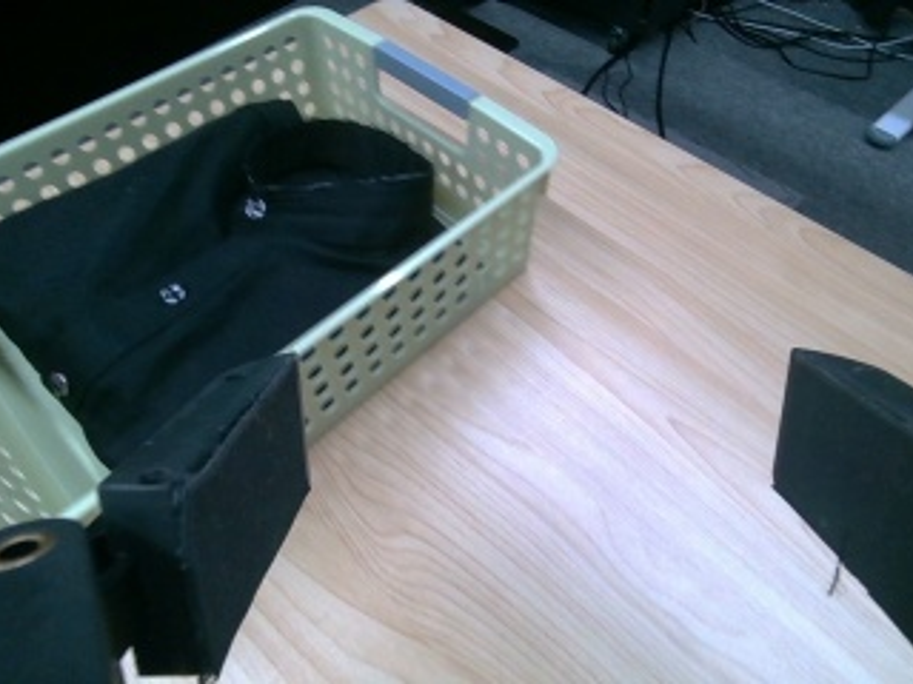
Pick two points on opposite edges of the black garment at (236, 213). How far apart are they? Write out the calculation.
True size ≈ 22.0 cm
Edge pixels: (28, 357), (364, 126)
Apparent size = √((364 − 28)² + (357 − 126)²) = 408 px
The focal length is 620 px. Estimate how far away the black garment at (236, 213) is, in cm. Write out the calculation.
Distance from the camera = focal length × true size / apparent size = 620 × 22.0 / 408 = 33.4 cm
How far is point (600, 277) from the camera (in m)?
0.370
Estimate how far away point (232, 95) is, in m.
0.378
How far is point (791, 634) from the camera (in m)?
0.262
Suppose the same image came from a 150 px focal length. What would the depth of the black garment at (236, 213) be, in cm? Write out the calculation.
Distance from the camera = focal length × true size / apparent size = 150 × 22.0 / 408 = 8.1 cm
